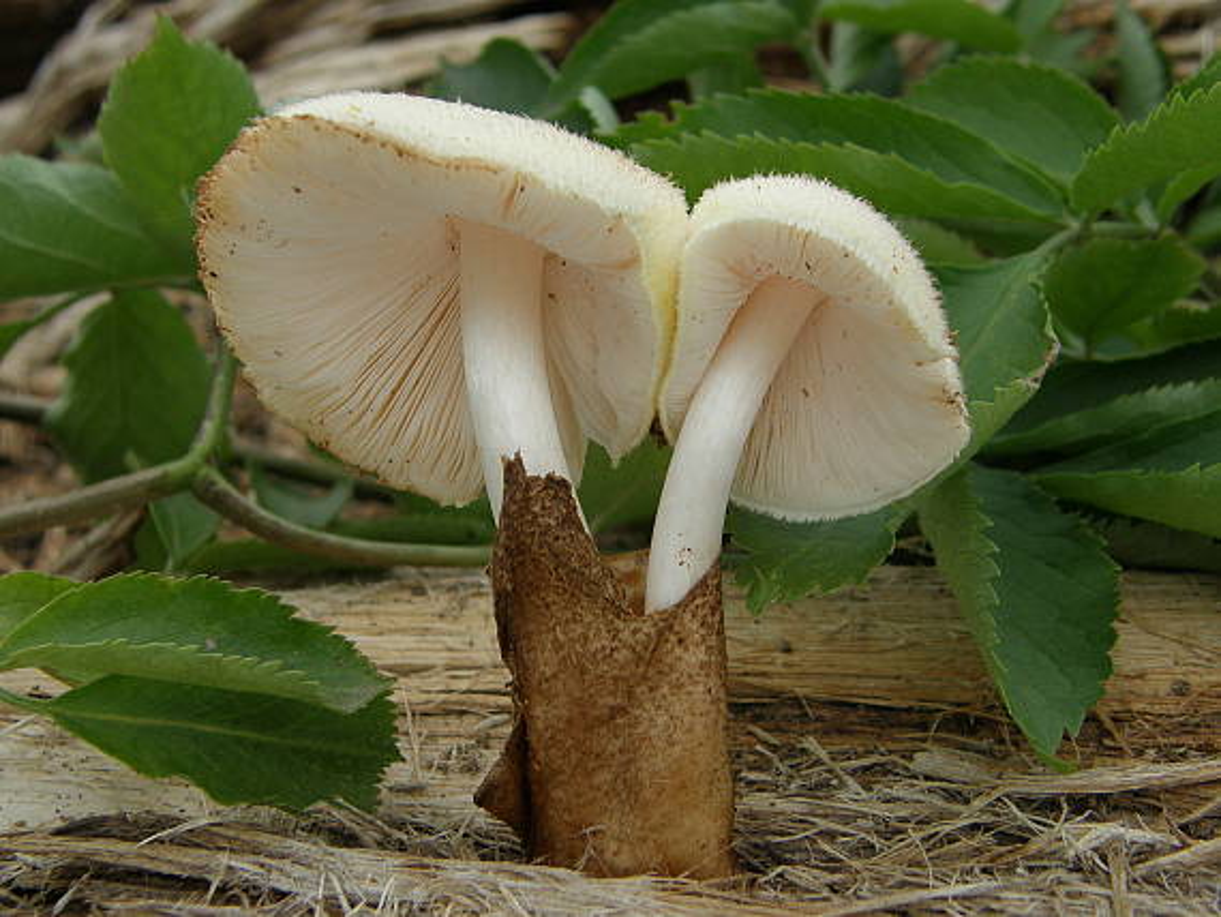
Operator: To pick up the mushroom base, how wide is it across? Use centimeters.
Robot: Approx. 4.6 centimeters
Operator: To pick up the mushroom cap at (390, 273), how wide is it across? Use centimeters.
Robot: Approx. 8.4 centimeters
Operator: To pick up the plant stem at (324, 540), how wide is it across? Use centimeters.
Robot: Approx. 0.5 centimeters
Operator: To pick up the mushroom stem at (718, 436), how wide is it across? Use centimeters.
Robot: Approx. 1.1 centimeters
Operator: Check which of the mushroom stem at (718, 436) and the green leaf at (870, 133) is farther from the camera.
Robot: The green leaf
Operator: Tell me how long the mushroom base is, end to end. Use centimeters.
Robot: Approx. 7.4 centimeters
Operator: How much distance lies between the plant stem at (324, 540) and the mushroom at (474, 391), point to point? Use centimeters.
Robot: Approx. 10.2 centimeters
